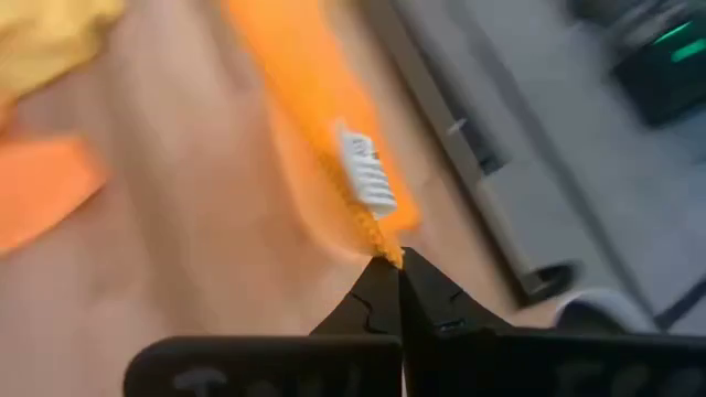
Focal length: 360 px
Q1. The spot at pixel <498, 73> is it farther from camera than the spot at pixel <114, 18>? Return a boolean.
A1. true

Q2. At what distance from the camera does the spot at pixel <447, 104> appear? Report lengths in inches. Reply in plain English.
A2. Roughly 20.1 inches.

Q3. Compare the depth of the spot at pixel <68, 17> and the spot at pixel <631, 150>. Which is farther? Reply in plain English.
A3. Farther: the spot at pixel <631, 150>

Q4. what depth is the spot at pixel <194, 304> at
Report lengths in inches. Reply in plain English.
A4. Around 12.8 inches.

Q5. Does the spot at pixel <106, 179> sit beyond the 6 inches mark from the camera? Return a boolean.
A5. true

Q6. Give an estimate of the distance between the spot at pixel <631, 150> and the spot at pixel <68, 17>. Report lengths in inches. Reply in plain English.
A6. It comes to 103.0 inches.

